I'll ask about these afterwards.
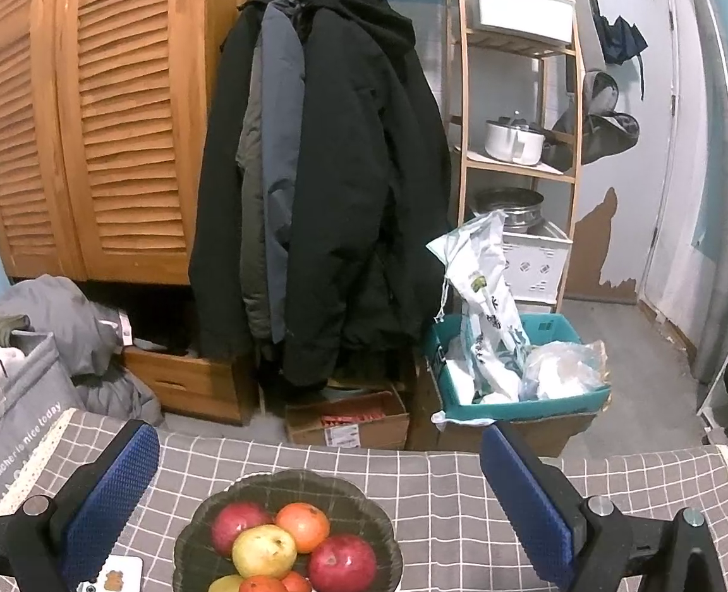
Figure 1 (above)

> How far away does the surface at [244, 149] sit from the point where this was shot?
590 millimetres
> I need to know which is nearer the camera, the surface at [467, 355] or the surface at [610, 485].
The surface at [610, 485]
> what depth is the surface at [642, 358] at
1340 millimetres
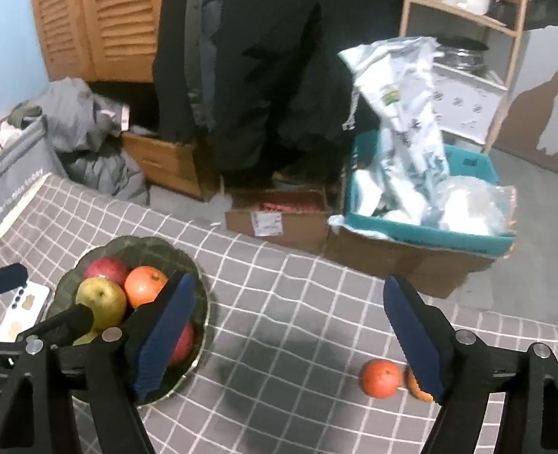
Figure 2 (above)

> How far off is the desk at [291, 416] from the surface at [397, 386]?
118 millimetres
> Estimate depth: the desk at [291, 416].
269 millimetres
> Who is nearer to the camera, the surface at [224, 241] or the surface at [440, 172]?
The surface at [224, 241]
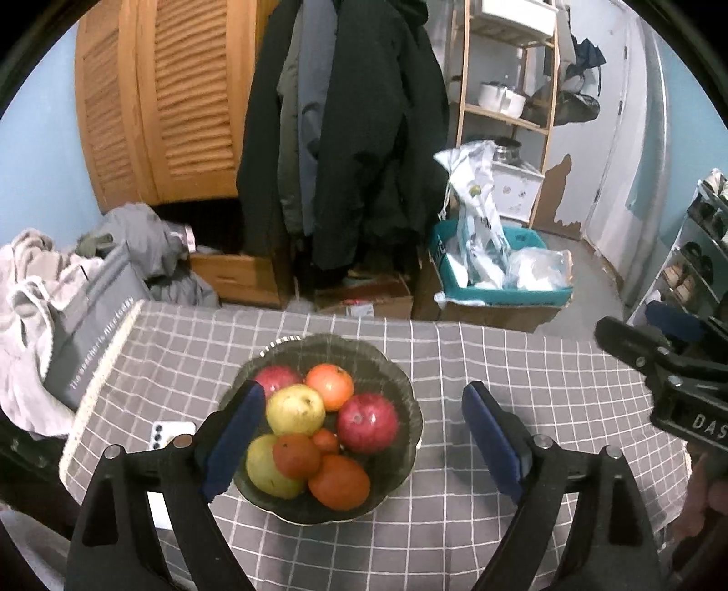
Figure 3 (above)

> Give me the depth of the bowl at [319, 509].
226 millimetres
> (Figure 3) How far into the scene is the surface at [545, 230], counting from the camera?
1559 millimetres
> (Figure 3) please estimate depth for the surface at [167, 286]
700 millimetres
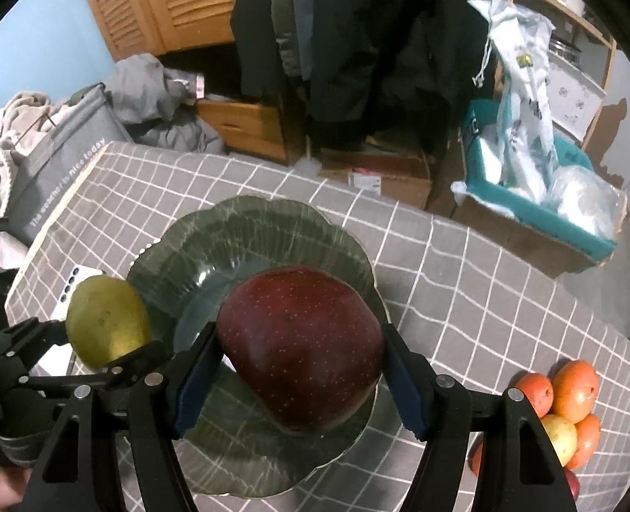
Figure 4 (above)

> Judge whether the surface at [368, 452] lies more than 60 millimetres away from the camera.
Yes
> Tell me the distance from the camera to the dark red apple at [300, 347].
81 millimetres
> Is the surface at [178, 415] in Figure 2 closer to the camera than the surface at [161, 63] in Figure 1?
Yes
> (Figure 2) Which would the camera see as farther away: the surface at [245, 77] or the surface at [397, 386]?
The surface at [245, 77]
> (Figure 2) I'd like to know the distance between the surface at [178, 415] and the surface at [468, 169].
756 millimetres
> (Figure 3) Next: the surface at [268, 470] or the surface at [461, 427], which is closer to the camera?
The surface at [268, 470]
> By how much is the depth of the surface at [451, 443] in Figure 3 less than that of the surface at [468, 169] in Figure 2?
317 millimetres
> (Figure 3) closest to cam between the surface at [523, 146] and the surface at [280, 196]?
The surface at [280, 196]
